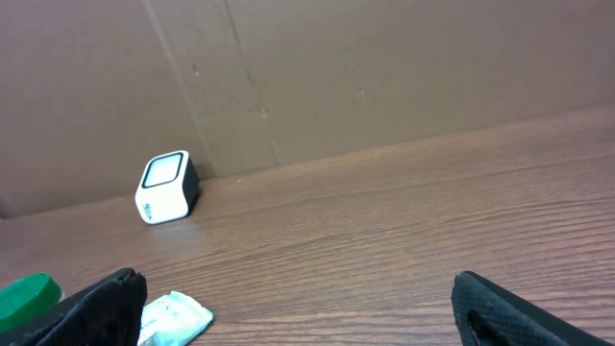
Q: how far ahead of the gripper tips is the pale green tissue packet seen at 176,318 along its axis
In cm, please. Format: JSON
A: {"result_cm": 15.5}
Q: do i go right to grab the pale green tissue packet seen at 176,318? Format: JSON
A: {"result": false}
